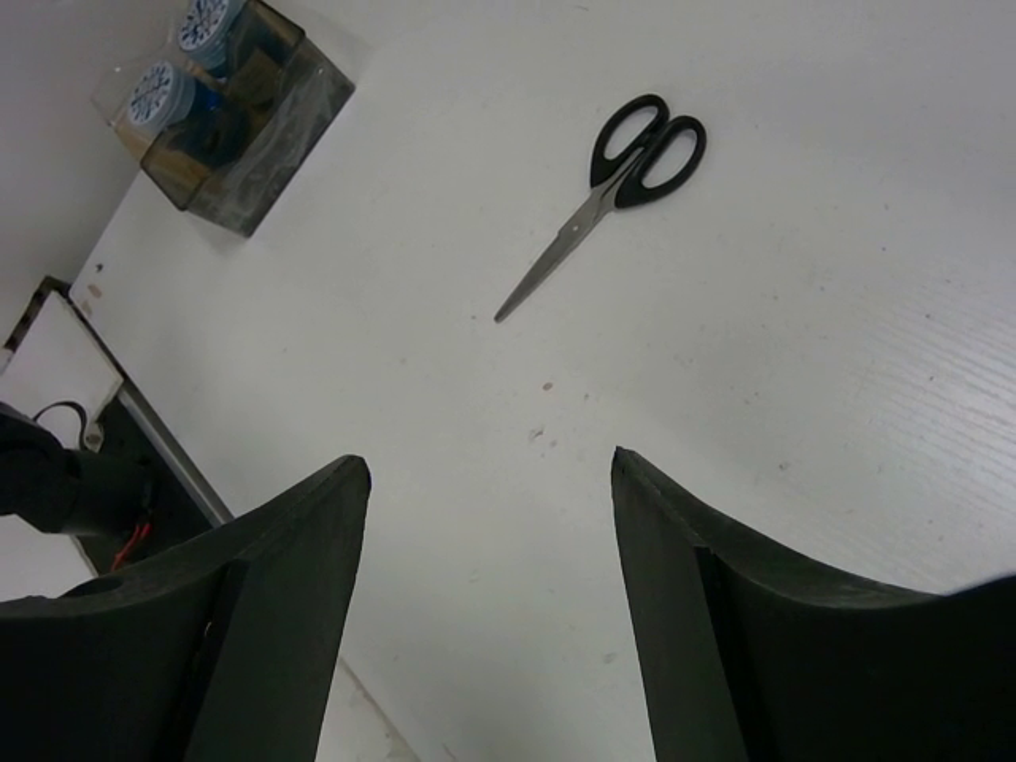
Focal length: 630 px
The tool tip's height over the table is 7.1 in.
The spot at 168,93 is 2.9 in above the table.
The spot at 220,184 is 1.9 in above the table.
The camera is 12.2 in above the table.
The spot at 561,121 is 0.0 in above the table.
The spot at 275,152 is 1.0 in above the table.
